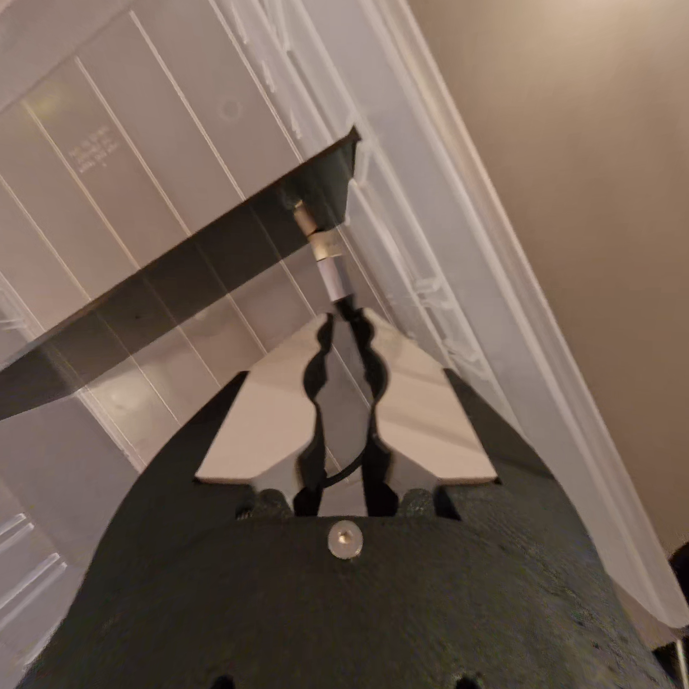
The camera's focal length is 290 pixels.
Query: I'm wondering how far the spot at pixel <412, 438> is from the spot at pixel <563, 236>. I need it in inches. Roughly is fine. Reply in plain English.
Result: In the real scene, the spot at pixel <563, 236> and the spot at pixel <412, 438> are separated by 6 inches, point to point.
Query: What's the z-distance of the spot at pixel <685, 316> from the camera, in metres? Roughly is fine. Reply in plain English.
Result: The distance between the lens and the spot at pixel <685, 316> is 0.15 metres.
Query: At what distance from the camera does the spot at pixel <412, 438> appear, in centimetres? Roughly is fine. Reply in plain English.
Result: Along the camera's viewing axis, the spot at pixel <412, 438> is 7 centimetres out.
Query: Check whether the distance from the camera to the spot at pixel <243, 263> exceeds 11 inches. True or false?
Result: false
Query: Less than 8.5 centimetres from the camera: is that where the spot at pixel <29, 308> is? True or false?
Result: false
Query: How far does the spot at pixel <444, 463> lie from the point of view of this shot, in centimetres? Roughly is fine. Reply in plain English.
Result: The depth of the spot at pixel <444, 463> is 7 centimetres.
